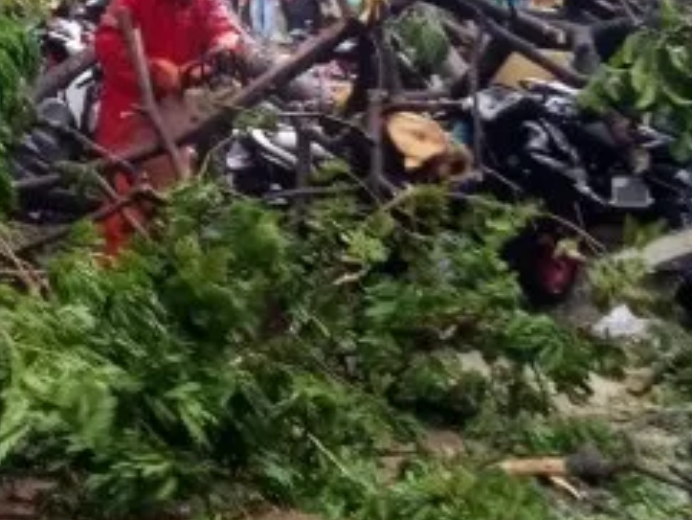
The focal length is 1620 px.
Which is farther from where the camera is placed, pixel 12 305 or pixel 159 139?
pixel 159 139

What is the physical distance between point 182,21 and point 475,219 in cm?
168

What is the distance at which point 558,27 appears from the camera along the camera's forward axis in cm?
698

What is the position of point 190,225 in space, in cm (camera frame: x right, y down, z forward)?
(-45, -10, 475)

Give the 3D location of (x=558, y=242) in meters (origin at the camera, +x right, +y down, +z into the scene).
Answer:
(0.83, -0.07, 6.60)

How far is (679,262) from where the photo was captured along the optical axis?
6508mm

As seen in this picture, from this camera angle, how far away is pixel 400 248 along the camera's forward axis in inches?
219

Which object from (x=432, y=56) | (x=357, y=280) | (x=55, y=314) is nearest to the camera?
(x=55, y=314)

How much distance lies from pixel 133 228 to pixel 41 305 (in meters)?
0.81

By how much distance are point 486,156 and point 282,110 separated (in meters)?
1.08

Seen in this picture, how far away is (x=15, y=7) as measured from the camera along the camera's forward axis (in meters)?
4.63

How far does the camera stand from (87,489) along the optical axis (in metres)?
4.29

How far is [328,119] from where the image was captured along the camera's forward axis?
637cm

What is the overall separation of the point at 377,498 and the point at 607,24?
316 cm

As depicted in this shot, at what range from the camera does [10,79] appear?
4041mm

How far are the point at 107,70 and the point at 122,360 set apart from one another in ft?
8.42

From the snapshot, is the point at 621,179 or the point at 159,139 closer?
the point at 159,139

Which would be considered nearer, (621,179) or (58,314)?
(58,314)

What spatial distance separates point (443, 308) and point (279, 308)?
2.05 ft

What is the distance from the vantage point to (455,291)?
211 inches

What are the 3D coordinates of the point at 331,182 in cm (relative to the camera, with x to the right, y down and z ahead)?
(-5, -29, 599)

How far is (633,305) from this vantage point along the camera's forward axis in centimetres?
606

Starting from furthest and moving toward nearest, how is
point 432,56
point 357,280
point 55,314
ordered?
point 432,56, point 357,280, point 55,314
